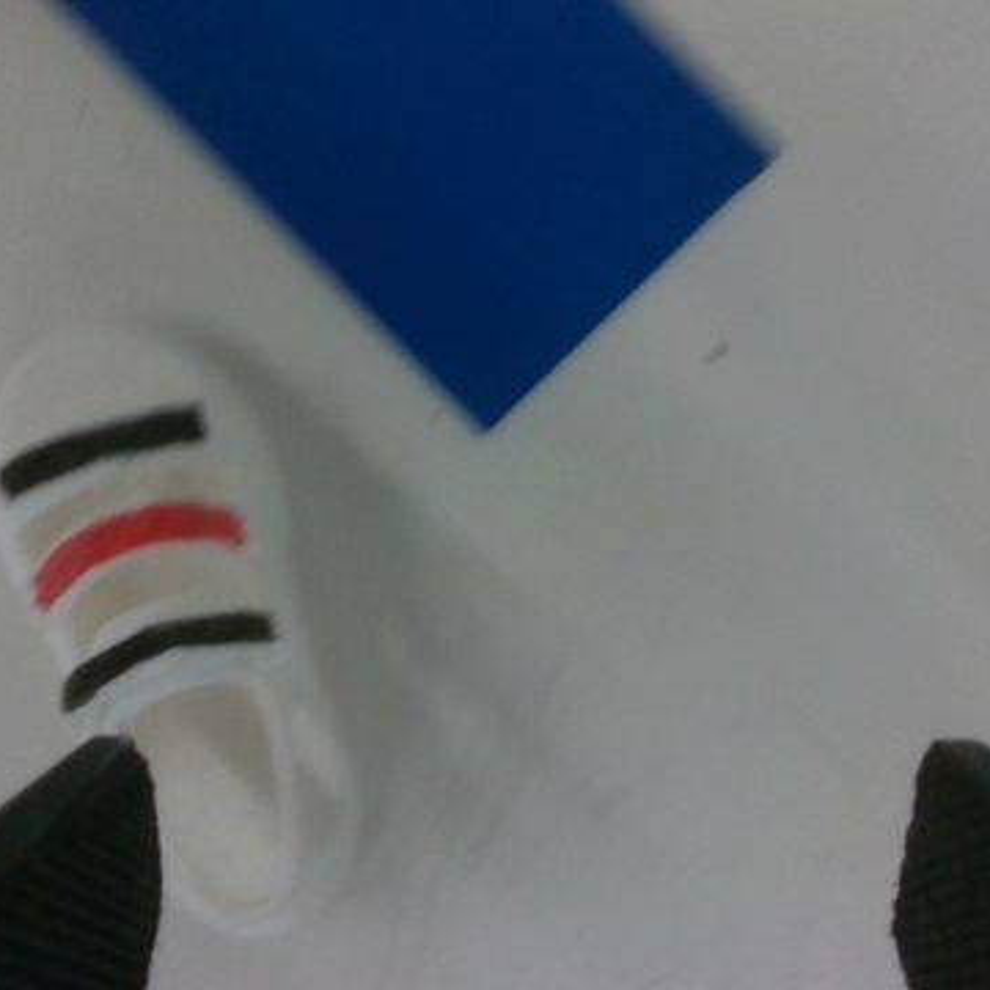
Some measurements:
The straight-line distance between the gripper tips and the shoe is 12 centimeters.
